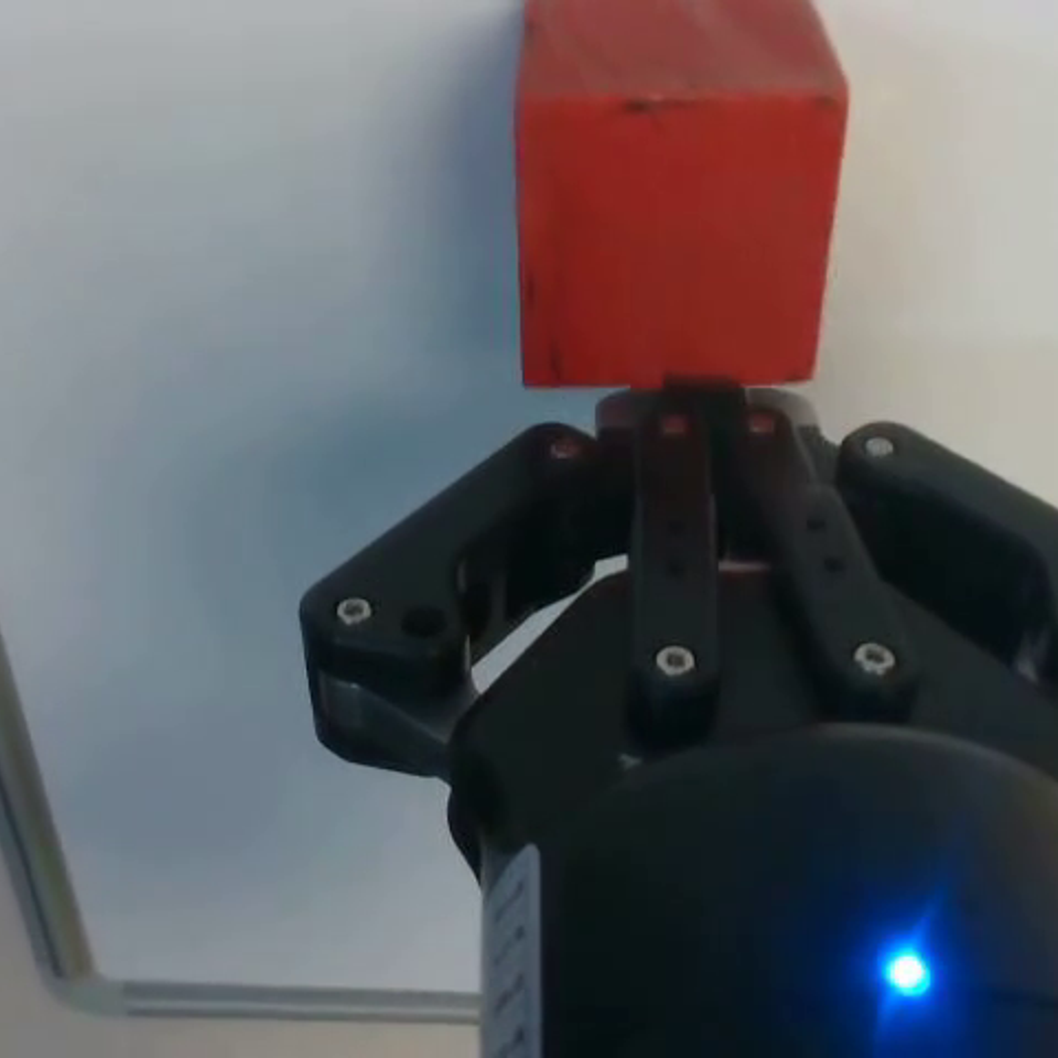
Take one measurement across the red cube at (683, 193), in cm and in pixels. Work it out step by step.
Actual size ≈ 4.2 cm
Edges: (516, 193), (836, 193)
Apparent size = 836 - 516 = 320 px
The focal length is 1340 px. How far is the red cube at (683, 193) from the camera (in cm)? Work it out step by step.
Distance from the camera = focal length × actual size / apparent size = 1340 × 4.2 / 320 = 17.6 cm
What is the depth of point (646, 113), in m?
0.172
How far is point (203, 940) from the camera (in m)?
0.422
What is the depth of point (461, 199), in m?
0.263
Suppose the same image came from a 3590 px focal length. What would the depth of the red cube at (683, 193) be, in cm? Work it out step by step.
Distance from the camera = focal length × actual size / apparent size = 3590 × 4.2 / 320 = 47.1 cm
